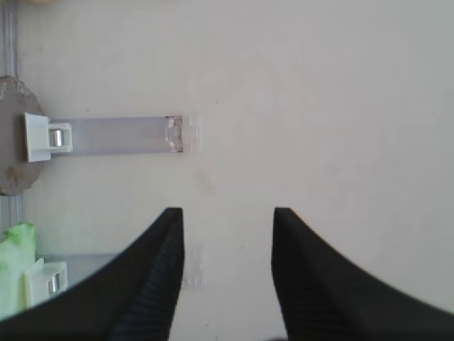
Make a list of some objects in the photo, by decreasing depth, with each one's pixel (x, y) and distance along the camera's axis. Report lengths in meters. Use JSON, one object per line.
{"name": "clear plastic strip", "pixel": [168, 133], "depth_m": 0.326}
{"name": "white plastic bracket", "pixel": [43, 281], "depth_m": 0.288}
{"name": "white plastic bracket", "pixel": [44, 138], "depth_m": 0.280}
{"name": "light green object", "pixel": [18, 249], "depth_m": 0.269}
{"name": "brown round disc", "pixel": [17, 175], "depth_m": 0.266}

